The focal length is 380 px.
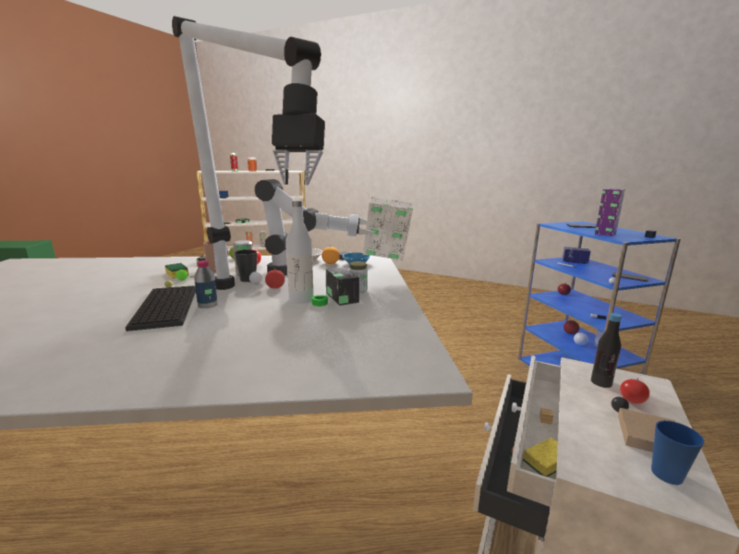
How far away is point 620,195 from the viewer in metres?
1.706

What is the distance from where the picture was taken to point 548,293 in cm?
223.7

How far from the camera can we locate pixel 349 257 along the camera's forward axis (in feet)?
5.311

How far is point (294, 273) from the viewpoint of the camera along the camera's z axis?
1124 millimetres

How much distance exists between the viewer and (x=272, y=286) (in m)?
1.255

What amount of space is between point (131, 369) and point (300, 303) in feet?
1.555

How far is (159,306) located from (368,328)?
1.947 feet

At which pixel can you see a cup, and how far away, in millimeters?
(246, 263), 1314 millimeters

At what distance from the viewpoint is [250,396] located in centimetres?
70.0

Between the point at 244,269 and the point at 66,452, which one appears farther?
the point at 66,452

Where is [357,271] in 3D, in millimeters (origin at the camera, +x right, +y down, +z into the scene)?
(-37, -16, 1215)

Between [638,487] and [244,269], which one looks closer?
[638,487]

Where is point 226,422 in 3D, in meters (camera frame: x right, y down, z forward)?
(-0.652, 0.665, 1.754)

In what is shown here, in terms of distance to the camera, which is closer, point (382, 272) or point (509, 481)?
point (509, 481)

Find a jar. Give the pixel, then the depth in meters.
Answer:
(361, 272), 1.217 meters

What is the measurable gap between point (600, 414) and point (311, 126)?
3.465 feet

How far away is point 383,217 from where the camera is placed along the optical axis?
1295mm

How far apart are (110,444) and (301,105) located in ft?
5.408

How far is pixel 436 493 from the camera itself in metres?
1.394

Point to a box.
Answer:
(342, 285)
